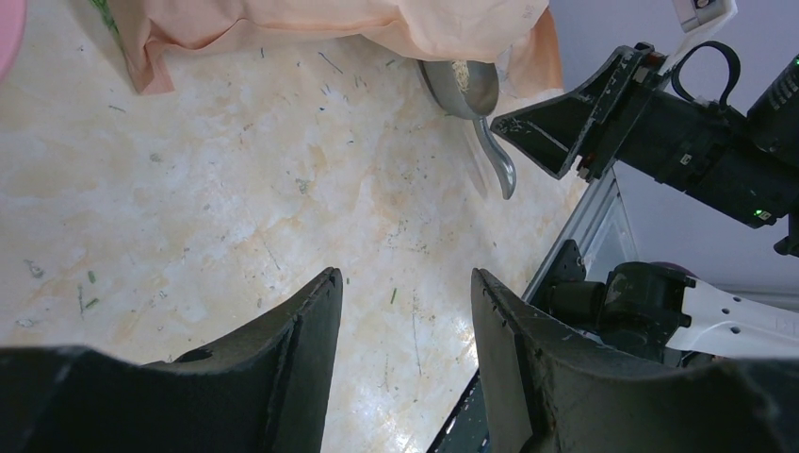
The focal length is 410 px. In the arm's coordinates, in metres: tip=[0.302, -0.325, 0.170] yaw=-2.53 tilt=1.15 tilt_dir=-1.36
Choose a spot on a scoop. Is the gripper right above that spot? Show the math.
Scoop: pixel (462, 84)
Where the gripper would land: (248, 278)
Gap right in the image ≈ 0.198 m
Gap up in the image ≈ 0.196 m
Image right, in the arm's axes = (cos(yaw), sin(yaw)) = (cos(-2.53), sin(-2.53)) = (-0.819, -0.574)
Image up, in the arm's axes = (-sin(yaw), cos(yaw)) = (0.574, -0.819)
Move = gap right × image right + gap up × image up = 0.198 × (-0.819, -0.574) + 0.196 × (0.574, -0.819) = (-0.050, -0.274) m
Goal = tip + move = (0.302, -0.325) + (-0.050, -0.274) = (0.252, -0.599) m
Distance to move = √((-0.050)² + (-0.274)²) = 0.279 m
Lined up (within 0.02 m)? 0.279 ≥ 0.02, so no
